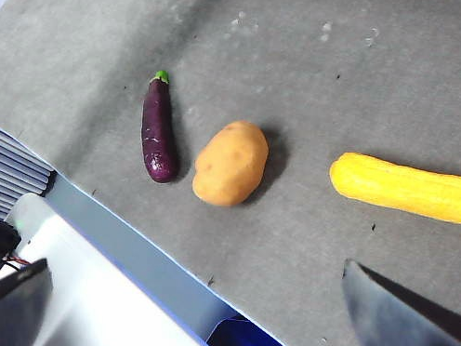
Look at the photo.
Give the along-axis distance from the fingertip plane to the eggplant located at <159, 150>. approx. 0.340 m
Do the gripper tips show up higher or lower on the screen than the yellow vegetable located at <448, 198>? lower
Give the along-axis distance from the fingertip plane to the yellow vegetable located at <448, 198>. approx. 0.172 m
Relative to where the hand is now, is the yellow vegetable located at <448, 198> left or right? right
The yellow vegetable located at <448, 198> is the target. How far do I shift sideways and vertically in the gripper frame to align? right by 0.185 m, down by 0.047 m
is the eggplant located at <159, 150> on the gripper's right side no
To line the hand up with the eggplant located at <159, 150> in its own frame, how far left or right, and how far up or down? left by 0.044 m, down by 0.058 m
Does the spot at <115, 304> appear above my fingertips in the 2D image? no
